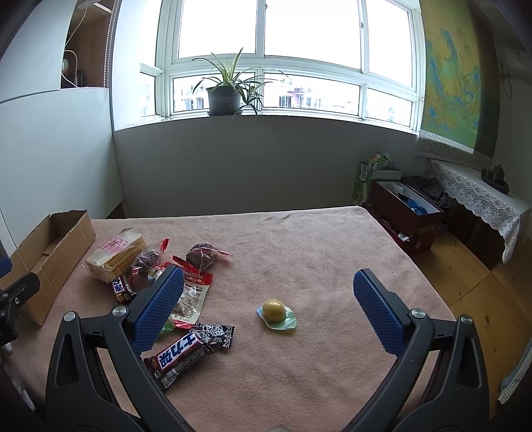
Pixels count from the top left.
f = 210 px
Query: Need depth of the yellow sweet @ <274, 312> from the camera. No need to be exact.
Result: The yellow sweet @ <274, 312> sits about 21cm away.
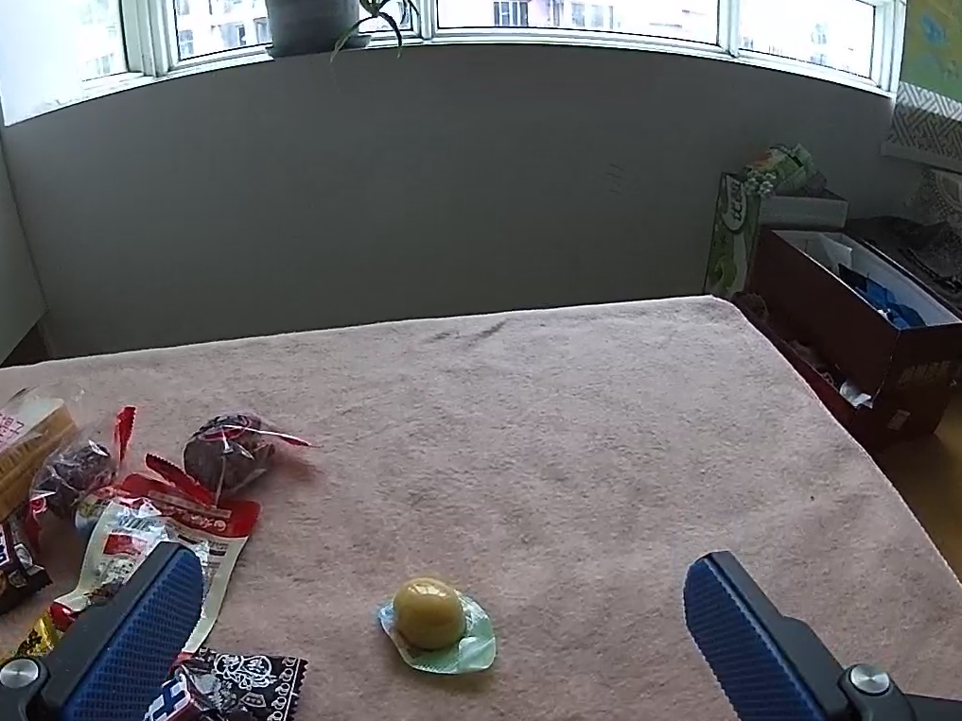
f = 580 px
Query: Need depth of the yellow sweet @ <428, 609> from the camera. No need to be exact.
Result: The yellow sweet @ <428, 609> sits about 20cm away.
